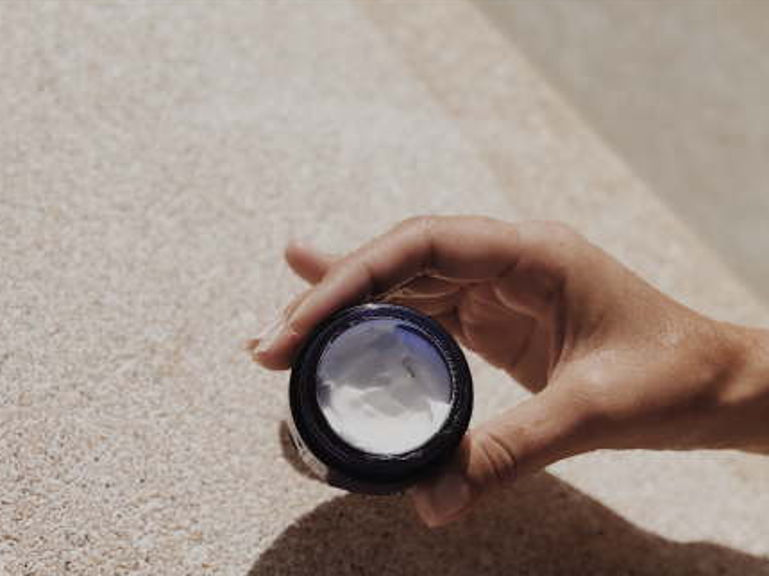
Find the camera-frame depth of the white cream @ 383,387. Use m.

0.286 m.

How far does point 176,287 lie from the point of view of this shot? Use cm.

38.9 cm.

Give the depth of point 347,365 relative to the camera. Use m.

0.287 m.

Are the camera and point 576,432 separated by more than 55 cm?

No.

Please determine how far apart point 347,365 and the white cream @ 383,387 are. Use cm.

1.3 cm.

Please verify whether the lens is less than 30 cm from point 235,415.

No.

